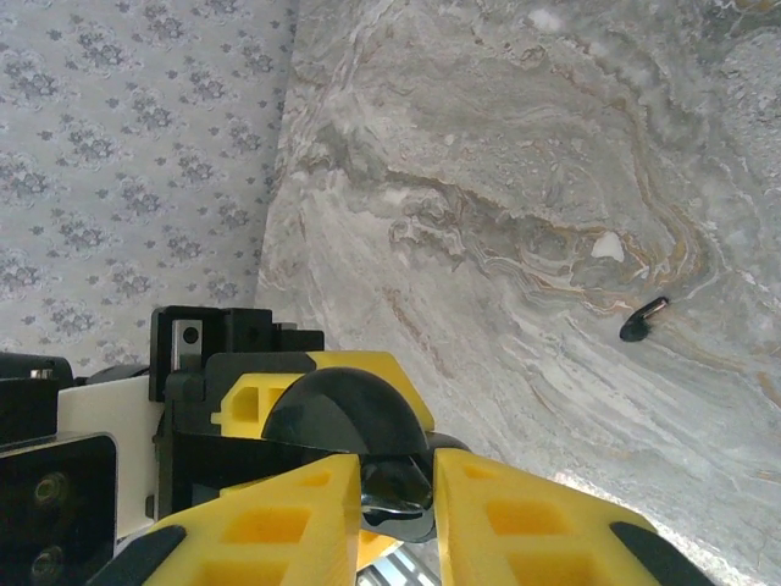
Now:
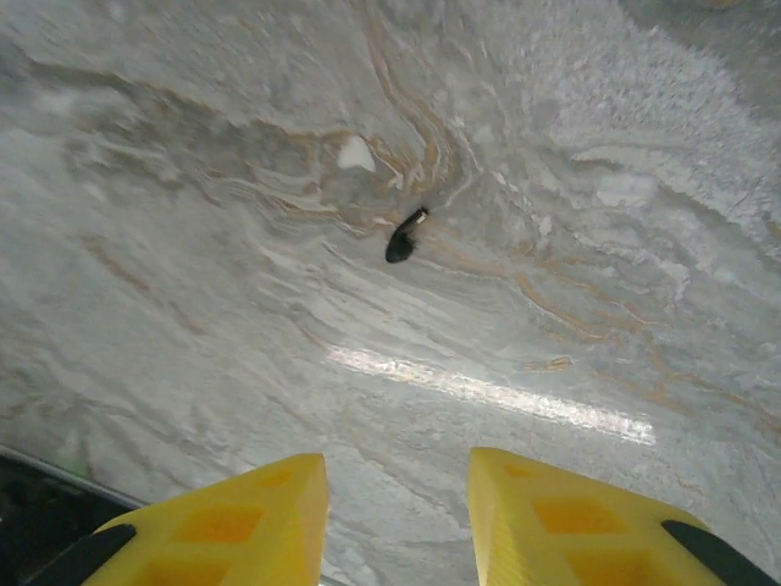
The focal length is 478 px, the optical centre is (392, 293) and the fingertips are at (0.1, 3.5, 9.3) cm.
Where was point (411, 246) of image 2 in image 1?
[647, 330]
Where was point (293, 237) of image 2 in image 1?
[541, 309]
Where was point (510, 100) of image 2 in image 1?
[768, 208]
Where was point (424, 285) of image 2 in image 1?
[654, 368]
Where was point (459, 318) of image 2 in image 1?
[687, 406]
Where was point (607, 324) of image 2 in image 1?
out of view
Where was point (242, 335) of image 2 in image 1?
[481, 384]
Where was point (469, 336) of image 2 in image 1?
[696, 427]
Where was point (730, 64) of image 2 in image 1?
out of view
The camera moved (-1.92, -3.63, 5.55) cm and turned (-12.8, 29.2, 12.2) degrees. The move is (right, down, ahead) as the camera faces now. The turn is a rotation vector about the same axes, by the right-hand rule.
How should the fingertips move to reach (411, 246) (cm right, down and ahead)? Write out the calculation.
In image 1: (647, 330)
Lens distortion: small
With the camera's turn undone = (647, 330) rotated by (12.8, -29.2, -12.2) degrees = (376, 198)
Disparity in y = 198 − 246 = -48 px
Pixels from centre = 198 − 293 = -95 px
Depth = (focal length × move down − pixels from centre × move ahead) / disparity = (478 × (-3.63) − (-95) × 5.55) / (-48) = (-1735.14 − (-527.25)) / (-48) = -1207.89 / (-48) = 25.2 cm
Right of the camera = (x − centre x) × depth / focal length = (411 − 392) × 25.2 / 478 = 1.0 cm
Down from the camera = (y − centre y) × depth / focal length = (246 − 293) × 25.2 / 478 = -2.5 cm
Offset = (right, down, depth) − fingertips = (1.0, -2.5, 25.2) − (0.1, 3.5, 9.3) = (0.9, -6.0, 15.9) cm
Would the fingertips close on that exact spot? no
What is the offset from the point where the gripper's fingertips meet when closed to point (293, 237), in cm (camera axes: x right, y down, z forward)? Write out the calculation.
In image 1: (541, 309)
Lens distortion: small
With the camera's turn undone = (541, 309) rotated by (12.8, -29.2, -12.2) degrees = (281, 195)
Disparity in y = 195 − 237 = -42 px
Pixels from centre = 195 − 293 = -98 px
Depth = (focal length × move down − pixels from centre × move ahead) / disparity = (478 × (-3.63) − (-98) × 5.55) / (-42) = (-1735.14 − (-543.9)) / (-42) = -1191.24 / (-42) = 28.4 cm
Right of the camera = (x − centre x) × depth / focal length = (293 − 392) × 28.4 / 478 = -5.9 cm
Down from the camera = (y − centre y) × depth / focal length = (237 − 293) × 28.4 / 478 = -3.3 cm
Offset = (right, down, depth) − fingertips = (-5.9, -3.3, 28.4) − (0.1, 3.5, 9.3) = (-6.0, -6.8, 19.1) cm
Would the fingertips close on that exact spot? no
